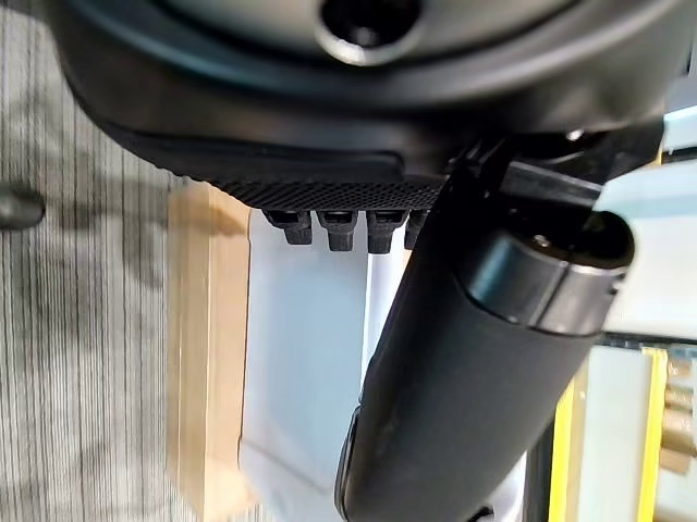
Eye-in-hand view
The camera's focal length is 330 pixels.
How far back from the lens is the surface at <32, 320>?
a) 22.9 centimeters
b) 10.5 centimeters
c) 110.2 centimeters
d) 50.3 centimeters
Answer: d)
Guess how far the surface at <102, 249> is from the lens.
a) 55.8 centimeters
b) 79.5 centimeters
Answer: a)
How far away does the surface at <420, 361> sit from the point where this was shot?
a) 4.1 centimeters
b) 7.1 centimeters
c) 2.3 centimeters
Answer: b)
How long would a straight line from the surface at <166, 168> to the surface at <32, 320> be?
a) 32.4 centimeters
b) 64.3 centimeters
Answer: b)
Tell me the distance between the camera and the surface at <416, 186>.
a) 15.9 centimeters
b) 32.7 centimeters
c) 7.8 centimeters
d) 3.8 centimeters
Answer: c)
